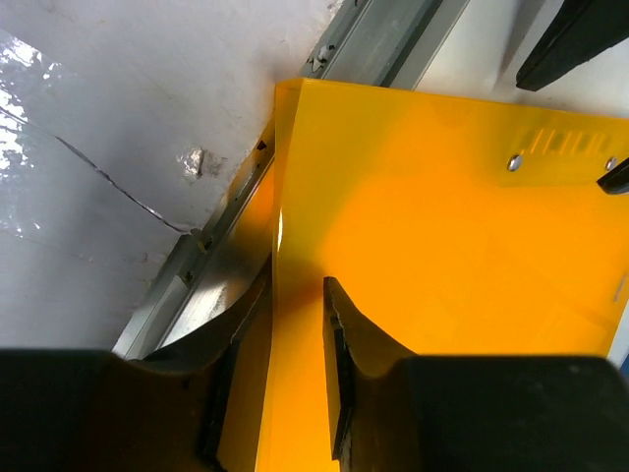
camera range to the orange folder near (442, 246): 176 millimeters.
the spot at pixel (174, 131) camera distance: 109 millimeters.
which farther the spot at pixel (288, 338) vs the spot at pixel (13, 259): The spot at pixel (288, 338).
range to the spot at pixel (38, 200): 99 millimeters.
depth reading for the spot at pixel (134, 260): 114 millimeters.
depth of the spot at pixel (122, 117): 102 millimeters.
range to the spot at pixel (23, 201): 97 millimeters.
